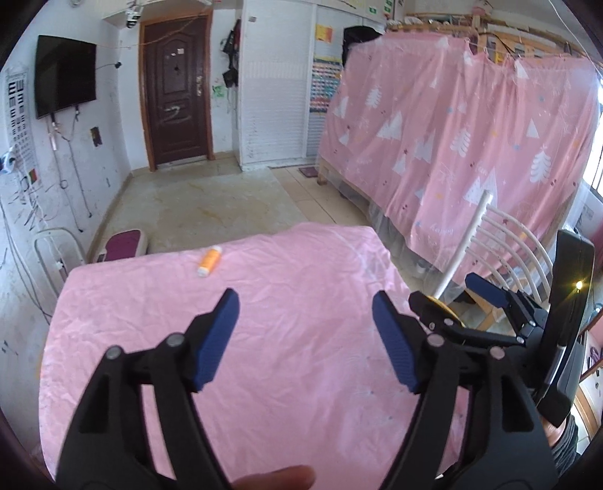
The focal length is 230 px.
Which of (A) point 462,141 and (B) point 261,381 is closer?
(B) point 261,381

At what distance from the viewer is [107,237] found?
144.7 centimetres

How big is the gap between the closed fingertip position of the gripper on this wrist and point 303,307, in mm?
169

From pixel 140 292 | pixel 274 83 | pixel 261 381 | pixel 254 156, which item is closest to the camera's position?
pixel 261 381

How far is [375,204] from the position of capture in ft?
5.196

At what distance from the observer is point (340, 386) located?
0.206m

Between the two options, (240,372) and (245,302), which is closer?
(240,372)

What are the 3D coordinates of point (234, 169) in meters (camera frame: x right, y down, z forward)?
(-0.805, -0.789, 2.521)

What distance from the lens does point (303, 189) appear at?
87.18 inches

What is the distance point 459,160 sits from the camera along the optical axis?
3.374ft

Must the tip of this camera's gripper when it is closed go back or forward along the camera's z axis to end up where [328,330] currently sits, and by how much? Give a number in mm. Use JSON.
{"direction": "forward", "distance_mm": 132}

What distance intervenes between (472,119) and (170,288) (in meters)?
1.453

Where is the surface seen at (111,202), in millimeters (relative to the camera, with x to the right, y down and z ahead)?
(-1946, -358, 1715)

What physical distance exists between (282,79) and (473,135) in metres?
1.935

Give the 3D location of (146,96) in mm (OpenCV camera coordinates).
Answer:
(-1908, -1705, 1907)

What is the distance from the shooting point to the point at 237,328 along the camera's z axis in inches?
10.26

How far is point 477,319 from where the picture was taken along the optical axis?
110.5 centimetres

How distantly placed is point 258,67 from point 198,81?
0.910 metres

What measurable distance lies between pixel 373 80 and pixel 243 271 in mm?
1773

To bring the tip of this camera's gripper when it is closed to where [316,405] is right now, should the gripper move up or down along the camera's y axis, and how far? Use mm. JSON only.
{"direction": "down", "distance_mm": 133}

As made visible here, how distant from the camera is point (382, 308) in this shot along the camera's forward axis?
101 mm

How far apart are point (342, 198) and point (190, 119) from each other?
83.71 inches

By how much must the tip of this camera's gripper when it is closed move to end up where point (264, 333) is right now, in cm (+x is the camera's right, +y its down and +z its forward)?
(-4.8, 7.9, 12.8)

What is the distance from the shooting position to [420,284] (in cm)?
133.5

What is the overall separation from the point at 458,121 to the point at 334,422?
1.418 metres

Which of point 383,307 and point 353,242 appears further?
point 353,242

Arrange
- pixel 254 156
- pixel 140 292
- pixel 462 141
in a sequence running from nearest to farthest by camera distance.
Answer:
pixel 140 292
pixel 462 141
pixel 254 156
